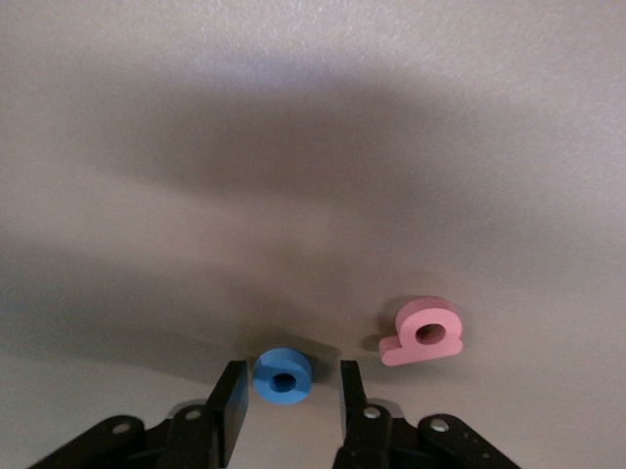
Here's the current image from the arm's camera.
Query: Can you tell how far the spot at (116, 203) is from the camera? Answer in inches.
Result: roughly 5.1 inches
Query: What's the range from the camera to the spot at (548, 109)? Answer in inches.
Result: roughly 4.7 inches
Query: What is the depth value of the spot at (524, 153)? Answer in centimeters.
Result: roughly 12.5 centimeters
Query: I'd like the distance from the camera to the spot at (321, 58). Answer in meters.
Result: roughly 0.112 meters
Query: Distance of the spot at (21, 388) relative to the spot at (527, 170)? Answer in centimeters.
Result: roughly 22.4 centimeters
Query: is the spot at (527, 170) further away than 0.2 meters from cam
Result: no
